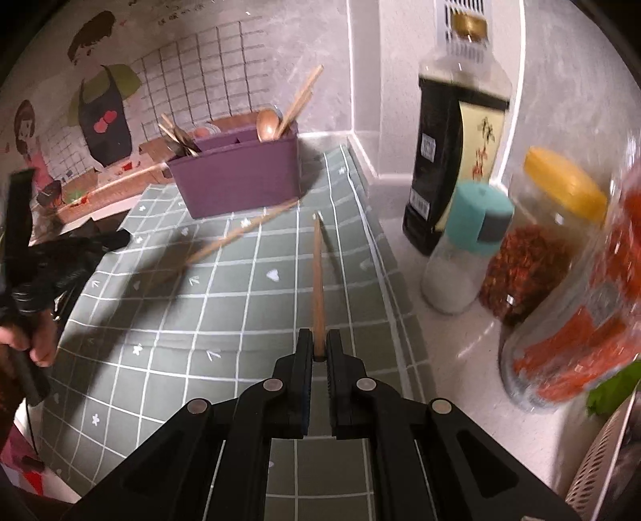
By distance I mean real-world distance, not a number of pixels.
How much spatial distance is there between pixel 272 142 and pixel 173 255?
0.199 metres

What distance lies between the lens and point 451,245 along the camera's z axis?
0.583 ft

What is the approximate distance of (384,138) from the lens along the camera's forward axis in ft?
0.819

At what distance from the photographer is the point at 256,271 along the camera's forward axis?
0.268 meters

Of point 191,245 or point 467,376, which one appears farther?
point 191,245

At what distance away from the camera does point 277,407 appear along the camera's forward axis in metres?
0.069

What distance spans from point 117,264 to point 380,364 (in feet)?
1.303

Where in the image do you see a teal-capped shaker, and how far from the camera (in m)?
(464, 249), 0.165 m

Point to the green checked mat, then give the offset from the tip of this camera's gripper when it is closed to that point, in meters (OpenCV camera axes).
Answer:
(240, 320), offset (-0.078, 0.009, 0.097)

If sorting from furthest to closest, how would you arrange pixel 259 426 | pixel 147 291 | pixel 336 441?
pixel 147 291
pixel 336 441
pixel 259 426

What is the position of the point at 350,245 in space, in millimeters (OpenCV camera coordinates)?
(35, -31, 280)

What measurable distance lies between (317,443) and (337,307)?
12.2cm

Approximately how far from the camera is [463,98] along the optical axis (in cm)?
13.2

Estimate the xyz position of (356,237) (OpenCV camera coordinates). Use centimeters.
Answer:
(4.3, -4.2, 28.3)

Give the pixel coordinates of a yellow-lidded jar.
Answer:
(537,249)

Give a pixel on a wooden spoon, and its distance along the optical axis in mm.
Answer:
(267, 124), 297 mm

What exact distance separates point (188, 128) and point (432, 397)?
0.559 metres

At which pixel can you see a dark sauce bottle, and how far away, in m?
[452, 160], 0.178 m

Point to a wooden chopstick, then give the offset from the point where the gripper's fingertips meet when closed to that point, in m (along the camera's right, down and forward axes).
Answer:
(318, 276), offset (-0.002, -0.034, 0.049)

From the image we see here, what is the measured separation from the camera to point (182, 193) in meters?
0.311

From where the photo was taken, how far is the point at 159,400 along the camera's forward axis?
0.554 feet

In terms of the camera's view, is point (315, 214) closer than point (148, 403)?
No

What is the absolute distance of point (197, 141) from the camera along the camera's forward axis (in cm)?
31.6
